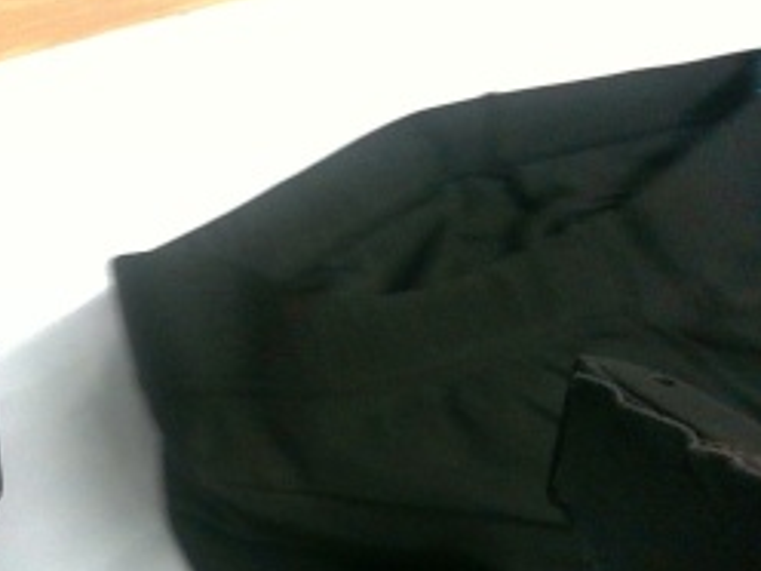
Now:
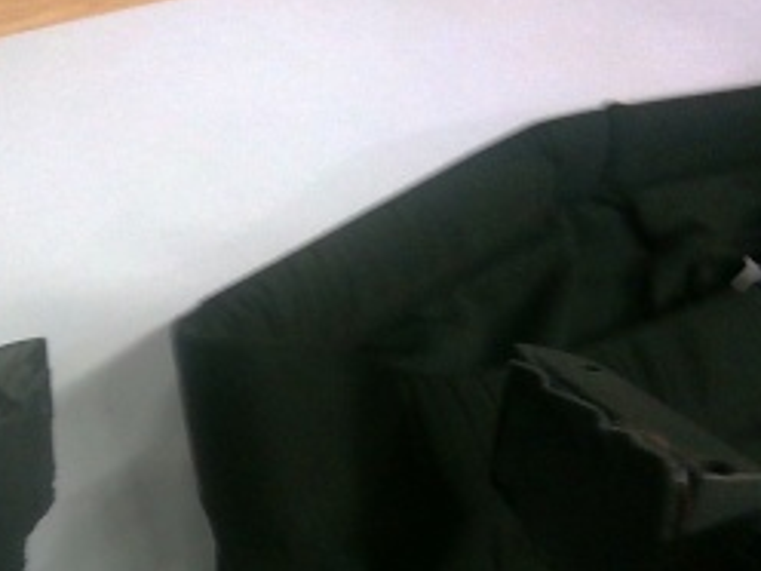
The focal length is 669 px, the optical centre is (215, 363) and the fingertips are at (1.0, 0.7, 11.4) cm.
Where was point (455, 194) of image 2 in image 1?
[347, 169]
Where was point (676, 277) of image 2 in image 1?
[541, 229]
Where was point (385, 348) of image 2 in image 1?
[297, 289]
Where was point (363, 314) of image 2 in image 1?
[279, 265]
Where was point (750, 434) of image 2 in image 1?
[581, 339]
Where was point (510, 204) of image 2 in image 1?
[395, 175]
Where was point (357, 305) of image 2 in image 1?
[274, 258]
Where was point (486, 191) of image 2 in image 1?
[373, 165]
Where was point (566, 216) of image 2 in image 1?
[456, 188]
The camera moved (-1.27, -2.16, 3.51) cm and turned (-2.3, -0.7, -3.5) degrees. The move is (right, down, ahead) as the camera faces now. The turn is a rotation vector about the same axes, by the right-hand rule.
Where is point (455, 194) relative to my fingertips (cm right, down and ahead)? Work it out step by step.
Same point in image 1: (347, 169)
Lens distortion: small
Corrected for the turn = (347, 169) rotated by (2.3, 0.7, 3.5) degrees = (370, 148)
Disparity in x = 370 - 455 = -85 px
Pixels from centre = 370 - 215 = 155 px
Depth = (focal length · move right - pixels from centre · move ahead) / disparity = (669 · (-1.27) - 155 · 3.51) / (-85) = (-849.63 - 544.05) / (-85) = -1393.68 / (-85) = 16.4 cm
Right of the camera = (x - centre x) · depth / focal length = (455 - 215) · 16.4 / 669 = 5.9 cm
Down from the camera = (y - centre y) · depth / focal length = (194 - 363) · 16.4 / 669 = -4.1 cm
Offset = (right, down, depth) - fingertips = (5.9, -4.1, 16.4) - (1.0, 0.7, 11.4) = (4.9, -4.8, 5.0) cm
Would the fingertips close on that exact spot? no
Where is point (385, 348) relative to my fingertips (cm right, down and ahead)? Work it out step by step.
Same point in image 1: (297, 289)
Lens distortion: small
Corrected for the turn = (297, 289) rotated by (2.3, 0.7, 3.5) degrees = (311, 267)
Disparity in y = 267 - 348 = -81 px
Pixels from centre = 267 - 363 = -96 px
Depth = (focal length · move down - pixels from centre · move ahead) / disparity = (669 · (-2.16) - (-96) · 3.51) / (-81) = (-1445.04 - (-336.96)) / (-81) = -1108.08 / (-81) = 13.7 cm
Right of the camera = (x - centre x) · depth / focal length = (385 - 215) · 13.7 / 669 = 3.5 cm
Down from the camera = (y - centre y) · depth / focal length = (348 - 363) · 13.7 / 669 = -0.3 cm
Offset = (right, down, depth) - fingertips = (3.5, -0.3, 13.7) - (1.0, 0.7, 11.4) = (2.5, -1.0, 2.3) cm
Would the fingertips close on that exact spot? no
